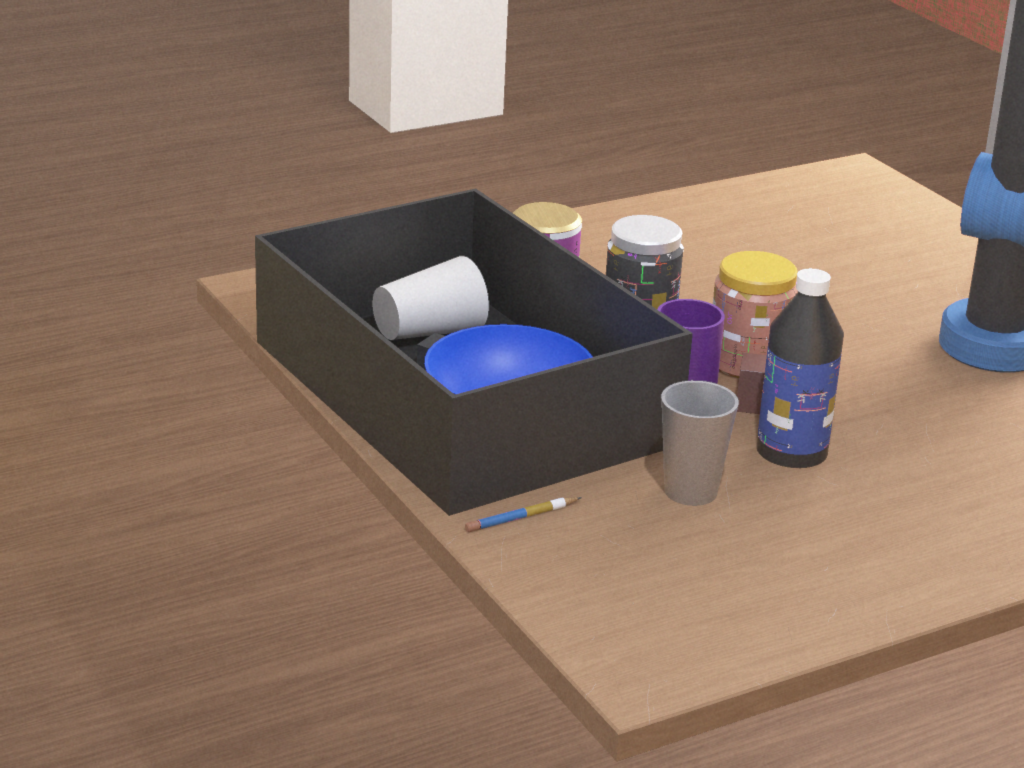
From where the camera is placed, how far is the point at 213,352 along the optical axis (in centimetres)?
372.2

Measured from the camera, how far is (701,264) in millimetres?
2300

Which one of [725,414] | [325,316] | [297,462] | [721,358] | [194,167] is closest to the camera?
[725,414]

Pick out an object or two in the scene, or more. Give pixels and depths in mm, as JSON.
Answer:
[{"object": "pen", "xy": [519, 514], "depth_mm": 1807}, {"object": "bottle", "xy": [801, 377], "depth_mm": 1866}]

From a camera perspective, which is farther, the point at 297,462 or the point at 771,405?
the point at 297,462

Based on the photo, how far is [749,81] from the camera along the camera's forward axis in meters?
5.111

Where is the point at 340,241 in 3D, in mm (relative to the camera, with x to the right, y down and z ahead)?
(-176, -146, 2086)

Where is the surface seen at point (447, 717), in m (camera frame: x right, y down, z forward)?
(-0.089, 0.461, 2.812)

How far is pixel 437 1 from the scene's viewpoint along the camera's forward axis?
15.103ft

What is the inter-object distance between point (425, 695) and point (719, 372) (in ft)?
3.147

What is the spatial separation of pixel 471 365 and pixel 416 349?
0.298ft

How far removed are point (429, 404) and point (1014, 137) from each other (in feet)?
2.156

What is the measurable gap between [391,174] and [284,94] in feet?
1.788

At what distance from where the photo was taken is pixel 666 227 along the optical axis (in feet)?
6.725

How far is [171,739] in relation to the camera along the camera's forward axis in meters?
2.745

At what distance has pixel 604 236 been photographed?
235.6 cm

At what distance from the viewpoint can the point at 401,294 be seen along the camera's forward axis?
2.047 meters
